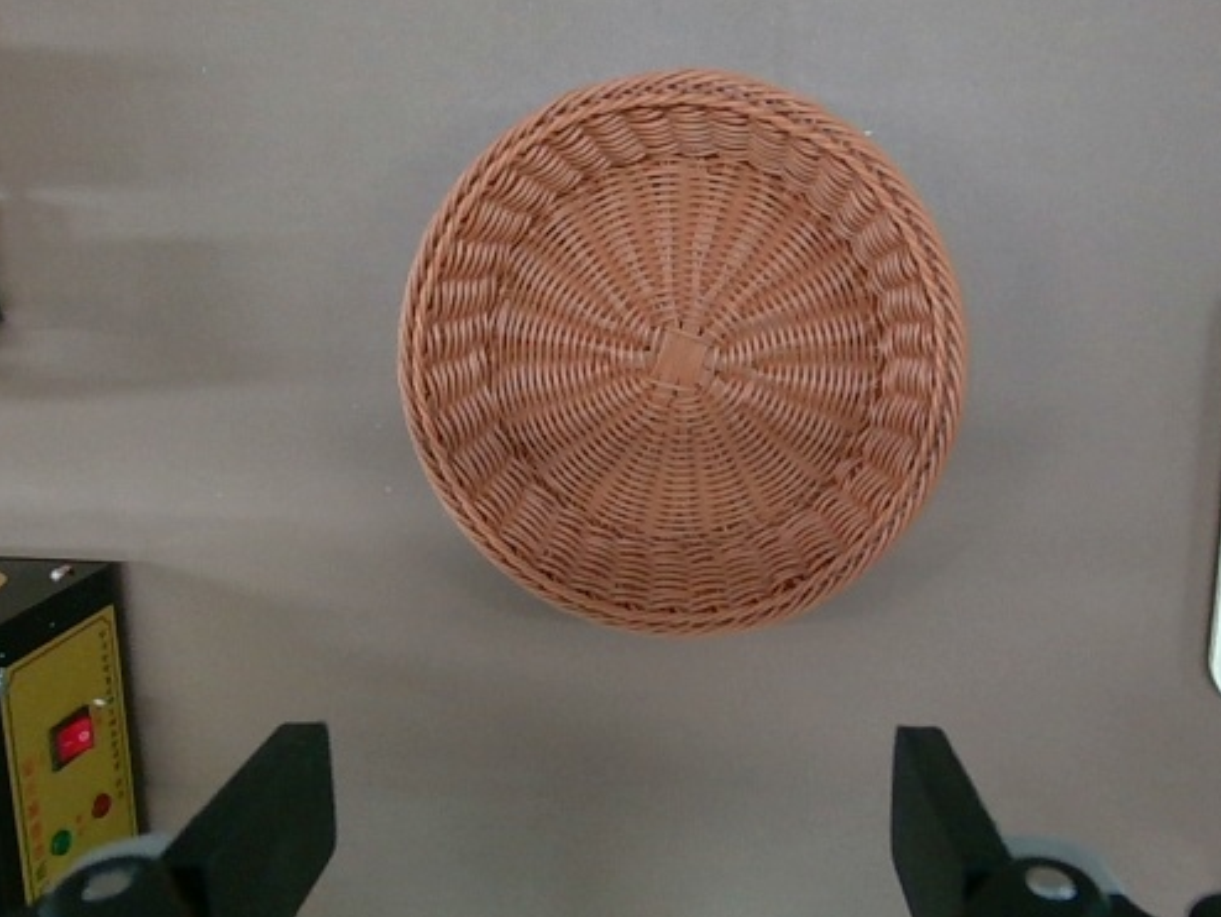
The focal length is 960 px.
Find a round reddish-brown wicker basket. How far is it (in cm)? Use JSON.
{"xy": [680, 327], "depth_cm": 53.2}
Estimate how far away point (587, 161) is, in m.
0.50
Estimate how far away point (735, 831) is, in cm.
61.0
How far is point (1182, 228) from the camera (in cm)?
52.5
